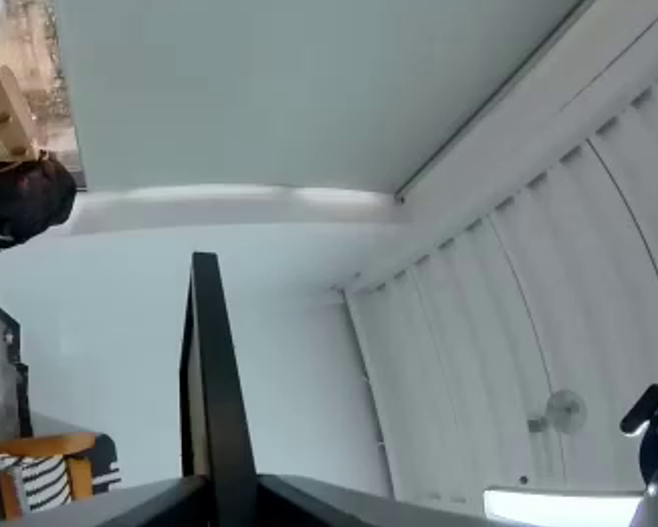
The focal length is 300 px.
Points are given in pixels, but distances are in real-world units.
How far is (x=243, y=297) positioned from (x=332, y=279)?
73.9 cm

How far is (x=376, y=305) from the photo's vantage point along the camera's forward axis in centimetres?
271.0

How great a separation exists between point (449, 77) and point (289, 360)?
199.5 centimetres

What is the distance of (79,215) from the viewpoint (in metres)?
1.008

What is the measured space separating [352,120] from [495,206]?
1.059 m

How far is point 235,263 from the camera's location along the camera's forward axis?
1.726m

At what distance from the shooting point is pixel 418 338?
7.645ft

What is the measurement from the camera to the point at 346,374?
245.2 centimetres

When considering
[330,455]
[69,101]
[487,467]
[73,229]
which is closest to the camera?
[69,101]

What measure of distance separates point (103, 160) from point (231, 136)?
51.5 cm

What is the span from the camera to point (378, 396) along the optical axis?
2422 millimetres

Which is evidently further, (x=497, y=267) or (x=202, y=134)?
(x=497, y=267)

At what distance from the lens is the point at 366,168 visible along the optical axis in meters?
1.719

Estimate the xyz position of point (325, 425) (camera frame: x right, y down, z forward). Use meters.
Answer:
(0.025, 1.236, 2.169)

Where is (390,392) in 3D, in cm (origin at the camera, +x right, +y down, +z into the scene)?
(56.1, 106.5, 248.5)

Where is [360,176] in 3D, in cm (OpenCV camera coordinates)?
(18.2, -48.6, 177.5)

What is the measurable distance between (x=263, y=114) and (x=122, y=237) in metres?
0.768

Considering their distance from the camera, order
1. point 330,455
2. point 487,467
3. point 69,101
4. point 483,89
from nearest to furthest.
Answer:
point 69,101
point 483,89
point 487,467
point 330,455

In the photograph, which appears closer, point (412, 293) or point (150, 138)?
point (150, 138)

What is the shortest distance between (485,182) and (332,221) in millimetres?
826

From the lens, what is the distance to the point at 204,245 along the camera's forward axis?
1432mm

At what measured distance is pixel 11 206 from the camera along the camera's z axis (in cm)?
63.1

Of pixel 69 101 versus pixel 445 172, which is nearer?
pixel 69 101
